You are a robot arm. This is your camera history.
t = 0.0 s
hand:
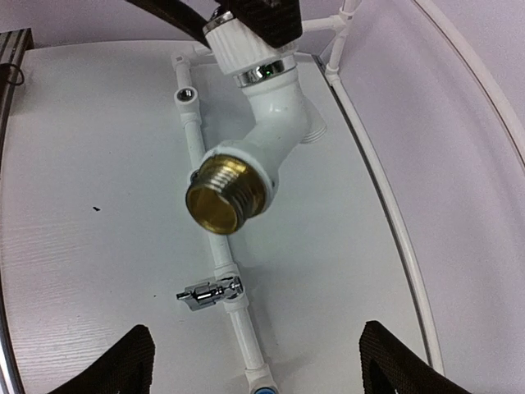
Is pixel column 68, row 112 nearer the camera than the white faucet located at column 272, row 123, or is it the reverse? white faucet located at column 272, row 123
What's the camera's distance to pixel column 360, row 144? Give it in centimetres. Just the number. 63.5
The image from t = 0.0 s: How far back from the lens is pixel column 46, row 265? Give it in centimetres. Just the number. 30.2
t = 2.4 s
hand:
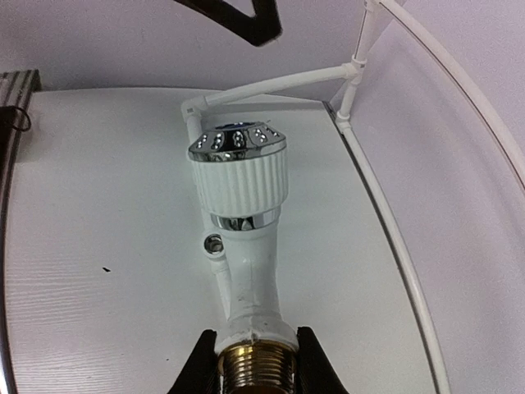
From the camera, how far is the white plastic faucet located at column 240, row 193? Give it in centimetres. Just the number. 9.1
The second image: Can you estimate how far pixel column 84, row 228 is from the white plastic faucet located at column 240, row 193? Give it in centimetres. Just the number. 36.7
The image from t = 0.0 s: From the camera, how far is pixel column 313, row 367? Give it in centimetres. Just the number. 38.8
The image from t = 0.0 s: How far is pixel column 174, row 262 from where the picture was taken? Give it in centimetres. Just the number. 37.7
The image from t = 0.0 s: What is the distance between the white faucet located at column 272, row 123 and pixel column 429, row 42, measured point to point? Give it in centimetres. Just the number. 54.7
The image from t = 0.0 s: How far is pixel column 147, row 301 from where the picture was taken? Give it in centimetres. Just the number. 34.1
